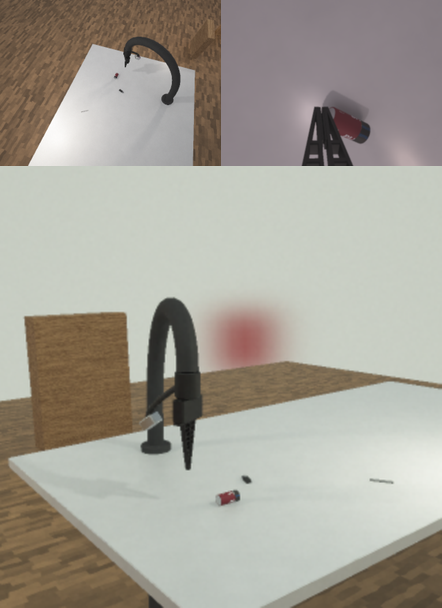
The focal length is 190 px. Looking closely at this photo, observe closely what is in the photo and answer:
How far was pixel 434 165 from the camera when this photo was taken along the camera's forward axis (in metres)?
0.307

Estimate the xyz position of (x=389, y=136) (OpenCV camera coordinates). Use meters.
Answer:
(0.076, 0.071, 0.261)

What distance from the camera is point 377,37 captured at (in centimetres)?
18.5

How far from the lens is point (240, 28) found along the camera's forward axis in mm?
164

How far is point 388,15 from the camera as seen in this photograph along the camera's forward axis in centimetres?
17.6

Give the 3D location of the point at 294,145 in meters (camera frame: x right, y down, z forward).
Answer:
(-0.049, 0.083, 0.251)

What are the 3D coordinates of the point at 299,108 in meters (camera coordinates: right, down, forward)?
(-0.038, 0.029, 0.219)

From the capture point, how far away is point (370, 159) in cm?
28.5

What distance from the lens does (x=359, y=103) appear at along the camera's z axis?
0.737 feet

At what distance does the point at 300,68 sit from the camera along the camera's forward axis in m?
0.192

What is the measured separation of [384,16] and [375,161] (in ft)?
0.678

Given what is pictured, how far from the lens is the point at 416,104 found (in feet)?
0.772

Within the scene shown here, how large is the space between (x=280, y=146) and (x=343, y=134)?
0.305 feet

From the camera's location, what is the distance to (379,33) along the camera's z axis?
183 mm
